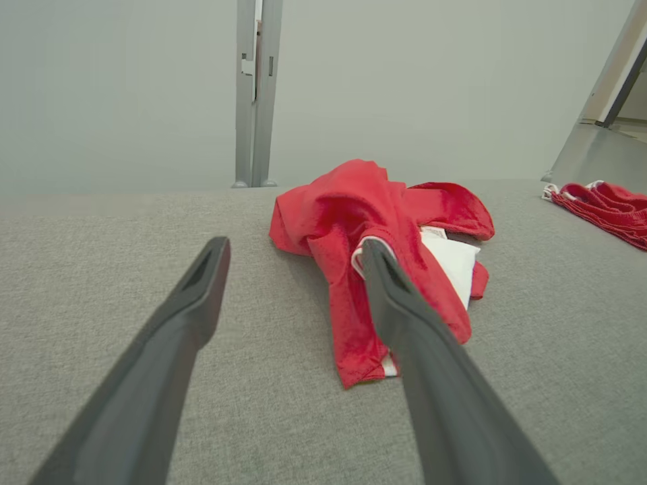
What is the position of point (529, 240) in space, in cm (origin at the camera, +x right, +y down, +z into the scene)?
(24.1, -0.3, 41.3)

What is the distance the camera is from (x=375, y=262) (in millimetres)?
98

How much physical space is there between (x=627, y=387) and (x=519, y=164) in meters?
0.957

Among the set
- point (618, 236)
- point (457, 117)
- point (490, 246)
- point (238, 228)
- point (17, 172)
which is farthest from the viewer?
point (457, 117)

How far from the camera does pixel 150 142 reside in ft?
1.976

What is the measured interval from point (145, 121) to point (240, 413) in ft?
1.930

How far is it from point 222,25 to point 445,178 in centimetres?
70.4

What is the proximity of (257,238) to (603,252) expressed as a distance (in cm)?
41.8

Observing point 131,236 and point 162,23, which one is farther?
point 162,23

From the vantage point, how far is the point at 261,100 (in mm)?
649

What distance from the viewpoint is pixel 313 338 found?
0.234 metres

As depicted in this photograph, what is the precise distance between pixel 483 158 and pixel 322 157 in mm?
509

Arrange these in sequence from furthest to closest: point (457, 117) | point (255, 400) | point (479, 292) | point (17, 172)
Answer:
1. point (457, 117)
2. point (17, 172)
3. point (479, 292)
4. point (255, 400)

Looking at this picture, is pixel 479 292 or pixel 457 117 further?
pixel 457 117

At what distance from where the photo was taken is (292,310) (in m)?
0.251

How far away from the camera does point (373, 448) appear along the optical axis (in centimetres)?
18.7

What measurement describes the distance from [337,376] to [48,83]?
646 millimetres

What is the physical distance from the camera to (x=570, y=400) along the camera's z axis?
239mm

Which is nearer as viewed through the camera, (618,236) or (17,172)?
(618,236)

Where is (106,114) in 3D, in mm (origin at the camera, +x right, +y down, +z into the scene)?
(-394, -234, 545)

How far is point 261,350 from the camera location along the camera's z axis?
218 millimetres

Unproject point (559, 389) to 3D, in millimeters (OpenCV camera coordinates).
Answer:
(163, 102, 244)

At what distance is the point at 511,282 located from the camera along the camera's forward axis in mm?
333
